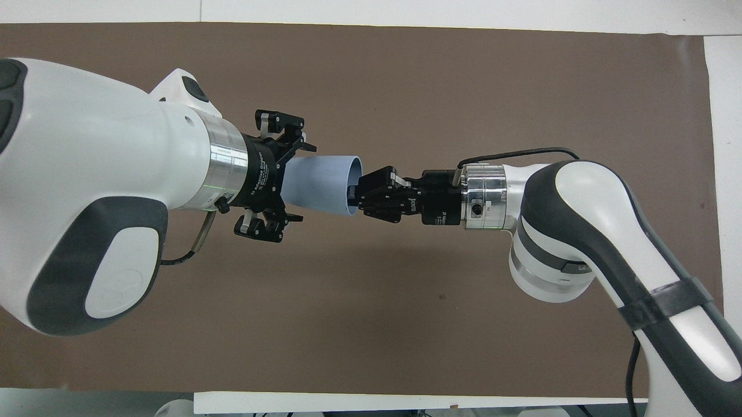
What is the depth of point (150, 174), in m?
0.267
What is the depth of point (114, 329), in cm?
82.0
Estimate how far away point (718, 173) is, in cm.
85.5
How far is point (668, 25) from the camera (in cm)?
88.9
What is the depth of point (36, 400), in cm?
156.5
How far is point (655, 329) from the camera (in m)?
0.309
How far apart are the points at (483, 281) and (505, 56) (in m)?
0.503
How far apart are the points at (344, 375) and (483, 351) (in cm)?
29.3
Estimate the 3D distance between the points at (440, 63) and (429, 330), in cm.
58.7
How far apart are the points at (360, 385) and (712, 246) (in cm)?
80.6
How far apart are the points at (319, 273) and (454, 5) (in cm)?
67.0
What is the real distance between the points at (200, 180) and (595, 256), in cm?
33.7
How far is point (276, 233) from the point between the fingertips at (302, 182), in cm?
8.7
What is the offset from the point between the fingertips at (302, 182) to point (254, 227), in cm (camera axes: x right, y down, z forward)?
-3.7, 5.5, -9.3
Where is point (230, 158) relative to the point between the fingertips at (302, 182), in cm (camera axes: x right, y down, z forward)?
-2.8, -0.7, -19.1
